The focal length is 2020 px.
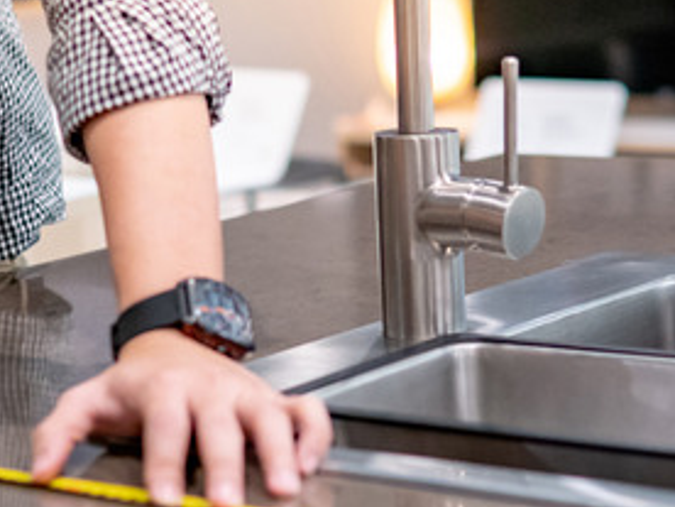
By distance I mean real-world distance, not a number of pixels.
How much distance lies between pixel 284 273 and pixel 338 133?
3771 mm

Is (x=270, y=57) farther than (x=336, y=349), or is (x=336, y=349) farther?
(x=270, y=57)

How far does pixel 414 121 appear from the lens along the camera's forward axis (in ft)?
4.14

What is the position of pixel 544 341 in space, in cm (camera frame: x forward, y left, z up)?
(124, -13, -5)

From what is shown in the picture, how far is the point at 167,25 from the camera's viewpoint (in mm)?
1188

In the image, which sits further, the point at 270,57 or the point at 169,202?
the point at 270,57

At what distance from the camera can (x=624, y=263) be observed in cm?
148

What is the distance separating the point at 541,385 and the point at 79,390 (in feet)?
1.09

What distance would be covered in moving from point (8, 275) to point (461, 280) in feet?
1.32

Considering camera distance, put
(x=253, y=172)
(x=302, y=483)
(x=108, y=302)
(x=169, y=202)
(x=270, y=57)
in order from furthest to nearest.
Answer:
(x=270, y=57), (x=253, y=172), (x=108, y=302), (x=169, y=202), (x=302, y=483)

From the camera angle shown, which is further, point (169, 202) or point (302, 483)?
point (169, 202)

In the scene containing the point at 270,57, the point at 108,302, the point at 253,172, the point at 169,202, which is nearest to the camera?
the point at 169,202

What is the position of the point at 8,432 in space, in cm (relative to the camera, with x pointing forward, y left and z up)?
(108, 18, -10)

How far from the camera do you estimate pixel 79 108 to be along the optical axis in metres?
1.17

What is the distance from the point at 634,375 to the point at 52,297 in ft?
1.48

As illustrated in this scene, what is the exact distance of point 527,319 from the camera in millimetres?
1330

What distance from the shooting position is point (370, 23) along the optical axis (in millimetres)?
5306

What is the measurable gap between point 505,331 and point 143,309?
31 cm

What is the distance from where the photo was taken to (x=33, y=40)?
16.0 ft

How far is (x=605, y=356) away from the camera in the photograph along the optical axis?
1202 millimetres

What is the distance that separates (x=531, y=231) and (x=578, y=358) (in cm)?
8

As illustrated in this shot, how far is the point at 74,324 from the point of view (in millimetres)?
1343

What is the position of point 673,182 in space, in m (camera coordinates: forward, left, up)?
(1.82, -0.30, 0.06)
